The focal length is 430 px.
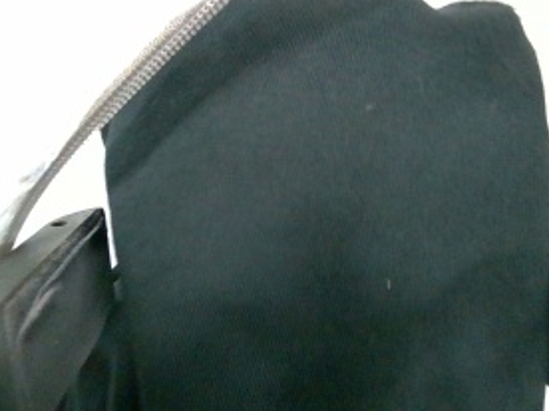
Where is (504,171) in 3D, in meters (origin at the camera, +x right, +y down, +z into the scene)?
(0.040, -0.006, 0.077)

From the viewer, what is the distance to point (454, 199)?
74 millimetres

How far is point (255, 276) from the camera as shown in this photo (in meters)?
0.07

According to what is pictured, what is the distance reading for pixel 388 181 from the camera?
74mm

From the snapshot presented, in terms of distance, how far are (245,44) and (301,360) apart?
0.06m

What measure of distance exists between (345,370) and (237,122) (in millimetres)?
47

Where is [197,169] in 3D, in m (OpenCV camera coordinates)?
(-0.013, -0.006, 0.074)

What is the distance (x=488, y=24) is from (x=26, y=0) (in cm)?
18.0

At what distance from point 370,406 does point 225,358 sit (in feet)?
0.09

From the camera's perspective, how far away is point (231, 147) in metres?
0.07

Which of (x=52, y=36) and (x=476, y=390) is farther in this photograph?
(x=52, y=36)

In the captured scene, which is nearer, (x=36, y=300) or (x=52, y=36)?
(x=36, y=300)

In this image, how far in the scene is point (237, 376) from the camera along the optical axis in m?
0.08

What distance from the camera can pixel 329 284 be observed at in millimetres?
75

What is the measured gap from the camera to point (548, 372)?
8.1 centimetres

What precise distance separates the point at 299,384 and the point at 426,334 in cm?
2.4

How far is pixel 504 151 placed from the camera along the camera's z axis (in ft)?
0.25

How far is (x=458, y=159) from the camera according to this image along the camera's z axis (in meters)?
0.07

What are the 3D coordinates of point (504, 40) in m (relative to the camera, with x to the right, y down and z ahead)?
(0.041, -0.030, 0.079)
